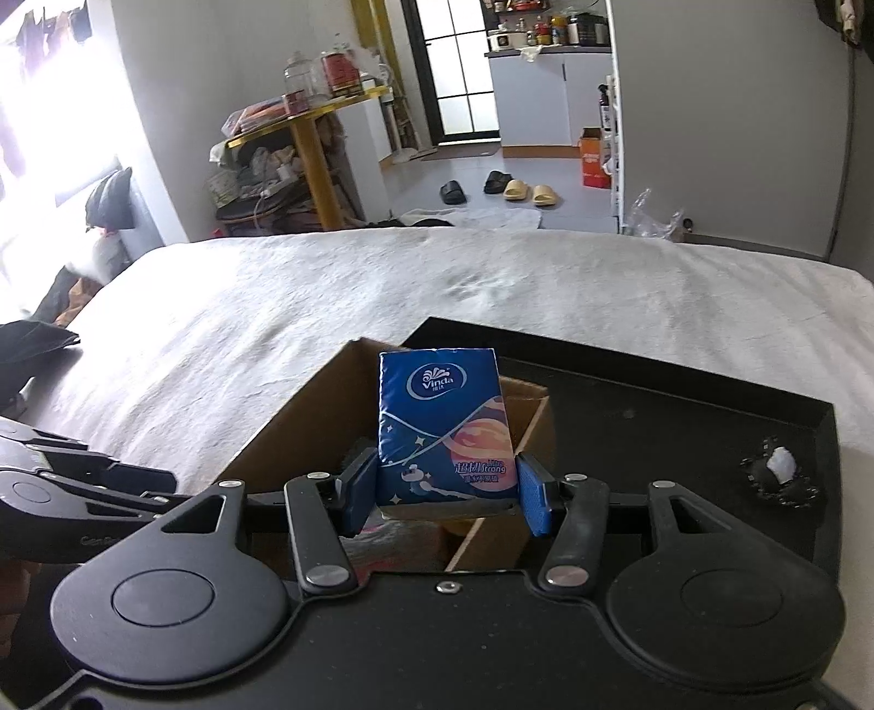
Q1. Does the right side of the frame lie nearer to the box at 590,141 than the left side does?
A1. yes

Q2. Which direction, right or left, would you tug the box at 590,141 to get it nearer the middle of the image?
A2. left

